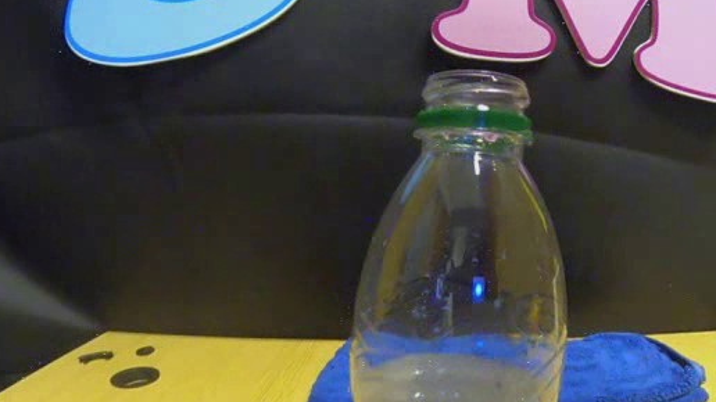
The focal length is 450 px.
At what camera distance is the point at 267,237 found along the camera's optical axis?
0.446m

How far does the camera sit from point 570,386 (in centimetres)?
30.1

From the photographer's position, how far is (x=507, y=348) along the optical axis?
95 mm

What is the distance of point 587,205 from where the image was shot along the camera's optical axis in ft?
1.354

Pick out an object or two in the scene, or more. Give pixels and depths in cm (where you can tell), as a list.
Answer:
- clear water bottle (455,377)
- folded blue towel (636,377): 29.6 cm

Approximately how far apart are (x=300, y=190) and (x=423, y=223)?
0.333 m

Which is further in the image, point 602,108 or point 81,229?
point 81,229

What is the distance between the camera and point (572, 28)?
0.380 metres

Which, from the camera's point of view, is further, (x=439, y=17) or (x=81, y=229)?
(x=81, y=229)

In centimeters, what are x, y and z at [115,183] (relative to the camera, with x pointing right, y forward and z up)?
(-26.4, 44.0, 3.7)

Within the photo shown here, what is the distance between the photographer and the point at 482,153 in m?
0.107

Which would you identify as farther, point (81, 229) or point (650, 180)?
point (81, 229)

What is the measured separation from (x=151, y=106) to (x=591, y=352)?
0.512 metres

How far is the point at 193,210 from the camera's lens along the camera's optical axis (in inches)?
17.47

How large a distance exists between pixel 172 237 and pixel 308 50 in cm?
25.2

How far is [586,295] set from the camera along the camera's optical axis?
1.414 ft

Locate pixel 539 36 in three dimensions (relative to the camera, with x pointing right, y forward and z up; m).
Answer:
(0.160, 0.383, 0.190)
